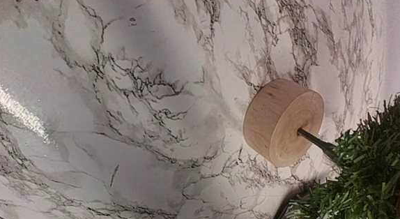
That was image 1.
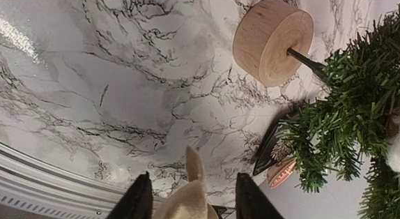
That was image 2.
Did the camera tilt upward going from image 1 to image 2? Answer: No
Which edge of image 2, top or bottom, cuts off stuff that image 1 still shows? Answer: Top
